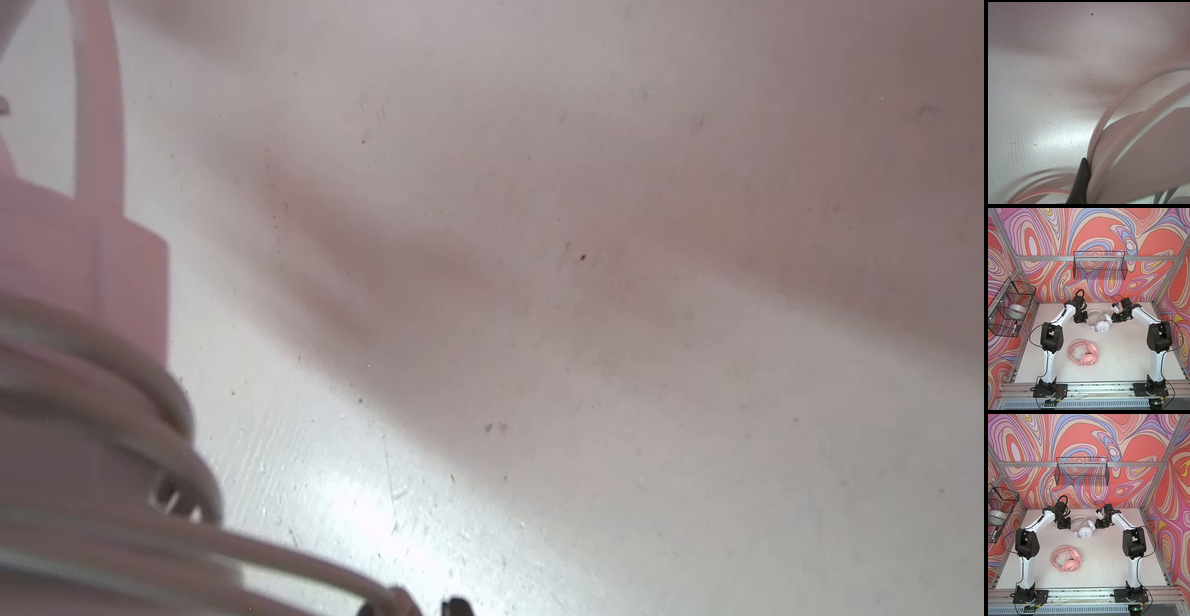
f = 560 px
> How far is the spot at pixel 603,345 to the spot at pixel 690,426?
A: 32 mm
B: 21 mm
A
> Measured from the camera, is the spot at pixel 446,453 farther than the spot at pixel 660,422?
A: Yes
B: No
A
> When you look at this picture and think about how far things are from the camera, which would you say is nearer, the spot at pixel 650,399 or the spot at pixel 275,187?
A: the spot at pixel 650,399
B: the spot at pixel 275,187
A
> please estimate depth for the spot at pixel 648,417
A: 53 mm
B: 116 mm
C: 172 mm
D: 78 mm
C
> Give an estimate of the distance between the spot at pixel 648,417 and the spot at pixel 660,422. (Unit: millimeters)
3 mm.
